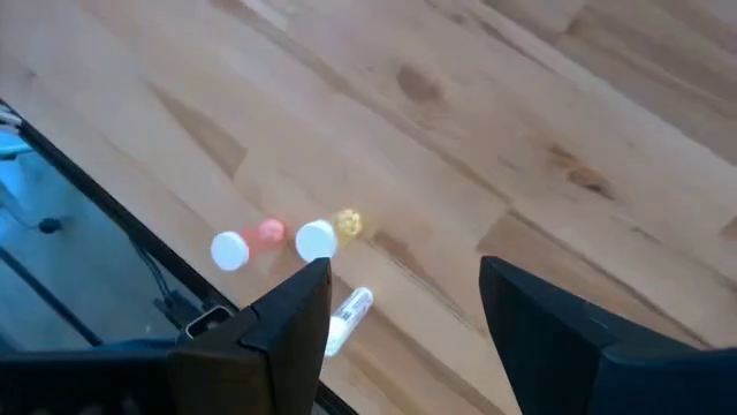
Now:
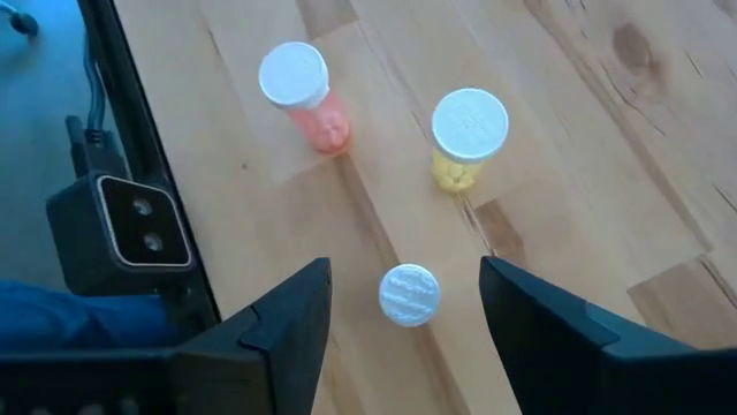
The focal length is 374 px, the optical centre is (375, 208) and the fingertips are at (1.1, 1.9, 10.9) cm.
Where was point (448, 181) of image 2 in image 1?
[348, 232]
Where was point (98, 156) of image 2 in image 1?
[179, 312]
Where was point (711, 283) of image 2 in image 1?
[519, 222]
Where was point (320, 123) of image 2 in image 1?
[265, 233]
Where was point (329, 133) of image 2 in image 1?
[272, 236]
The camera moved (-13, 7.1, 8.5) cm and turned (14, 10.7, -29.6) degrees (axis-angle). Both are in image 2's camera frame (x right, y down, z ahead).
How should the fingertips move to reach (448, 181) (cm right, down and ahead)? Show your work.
In image 1: (348, 232)
Lens distortion: small
Corrected for the turn = (348, 232) rotated by (-14, -10.7, 29.6) degrees = (243, 289)
Disparity in x = 243 - 448 = -205 px
Pixels from centre = 243 - 375 = -132 px
Depth = (focal length * move right - pixels from centre * move ahead) / disparity = (374 * (-13) - (-132) * 8.5) / (-205) = (-4862 - (-1122)) / (-205) = -3740 / (-205) = 18.2 cm
Right of the camera = (x - centre x) * depth / focal length = (448 - 375) * 18.2 / 374 = 3.6 cm
Down from the camera = (y - centre y) * depth / focal length = (181 - 208) * 18.2 / 374 = -1.3 cm
From the fingertips = (right, down, depth) - fingertips = (3.6, -1.3, 18.2) - (1.1, 1.9, 10.9) = (2.5, -3.2, 7.3) cm
Between the fingers? no
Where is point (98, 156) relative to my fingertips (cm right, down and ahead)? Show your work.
In image 1: (179, 312)
Lens distortion: small
Corrected for the turn = (179, 312) rotated by (-14, -10.7, 29.6) degrees = (3, 277)
Disparity in y = 277 - 156 = 121 px
Pixels from centre = 277 - 208 = 69 px
Depth = (focal length * move down - pixels from centre * move ahead) / disparity = (374 * 7.1 - 69 * 8.5) / 121 = (2655.4 - 586.5) / 121 = 2068.9 / 121 = 17.1 cm
Right of the camera: about -12.9 cm
Down from the camera: about -2.4 cm
From the fingertips = (right, down, depth) - fingertips = (-12.9, -2.4, 17.1) - (1.1, 1.9, 10.9) = (-14.0, -4.3, 6.2) cm
Between the fingers? no
